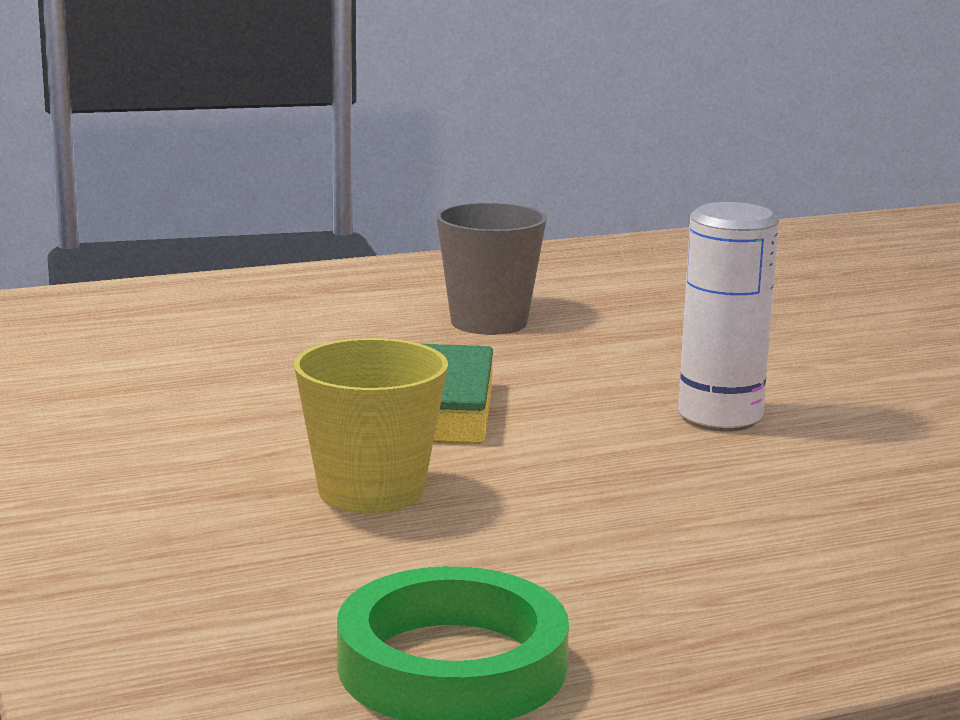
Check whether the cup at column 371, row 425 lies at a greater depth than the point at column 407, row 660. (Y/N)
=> Y
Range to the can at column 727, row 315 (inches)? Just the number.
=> 40.1
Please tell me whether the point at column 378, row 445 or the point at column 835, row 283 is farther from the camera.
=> point at column 835, row 283
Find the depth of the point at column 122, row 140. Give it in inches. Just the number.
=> 127.0
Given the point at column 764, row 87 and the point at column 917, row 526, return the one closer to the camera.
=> point at column 917, row 526
